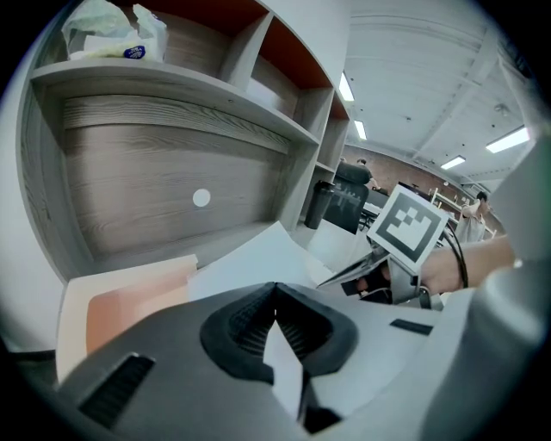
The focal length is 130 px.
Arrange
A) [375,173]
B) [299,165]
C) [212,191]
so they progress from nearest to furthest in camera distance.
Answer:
[212,191]
[299,165]
[375,173]

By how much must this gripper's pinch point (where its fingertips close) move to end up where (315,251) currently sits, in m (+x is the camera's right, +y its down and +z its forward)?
(0.127, 0.054, 0.309)

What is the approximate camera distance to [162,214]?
0.254 metres

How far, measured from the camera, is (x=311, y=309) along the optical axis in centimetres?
6.4

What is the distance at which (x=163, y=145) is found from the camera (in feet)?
0.640

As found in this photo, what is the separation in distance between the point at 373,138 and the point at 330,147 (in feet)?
16.192

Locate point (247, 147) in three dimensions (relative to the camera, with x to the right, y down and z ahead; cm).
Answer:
(-8.1, -21.3, 34.7)

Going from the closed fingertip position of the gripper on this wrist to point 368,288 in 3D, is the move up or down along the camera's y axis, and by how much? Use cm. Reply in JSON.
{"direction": "down", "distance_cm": 3.0}

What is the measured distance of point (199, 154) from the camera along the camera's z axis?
264 millimetres

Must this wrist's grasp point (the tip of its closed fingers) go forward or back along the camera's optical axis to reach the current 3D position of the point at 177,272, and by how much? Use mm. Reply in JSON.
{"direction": "forward", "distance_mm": 68}

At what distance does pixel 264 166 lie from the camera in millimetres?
431

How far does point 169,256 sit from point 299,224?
509mm

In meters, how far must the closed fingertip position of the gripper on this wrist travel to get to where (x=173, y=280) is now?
0.202

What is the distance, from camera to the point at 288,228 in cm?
52.5

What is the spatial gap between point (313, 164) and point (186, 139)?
14.67 inches

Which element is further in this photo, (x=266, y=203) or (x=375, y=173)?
(x=375, y=173)

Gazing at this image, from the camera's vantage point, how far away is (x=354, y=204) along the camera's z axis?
3.641ft

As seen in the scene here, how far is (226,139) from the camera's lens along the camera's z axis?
0.957 ft

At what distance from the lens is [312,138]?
0.337 m

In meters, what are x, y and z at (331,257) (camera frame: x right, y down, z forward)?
(0.187, 0.127, 0.406)

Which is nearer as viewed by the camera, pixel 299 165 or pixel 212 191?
pixel 212 191

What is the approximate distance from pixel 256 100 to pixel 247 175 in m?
0.239

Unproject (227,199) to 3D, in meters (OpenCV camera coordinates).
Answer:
(-0.147, -0.064, 0.384)

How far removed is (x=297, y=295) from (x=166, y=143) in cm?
34.2

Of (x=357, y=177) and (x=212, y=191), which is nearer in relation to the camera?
(x=212, y=191)

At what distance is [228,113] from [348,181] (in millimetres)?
1162

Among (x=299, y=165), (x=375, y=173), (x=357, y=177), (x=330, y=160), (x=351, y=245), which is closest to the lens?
(x=299, y=165)
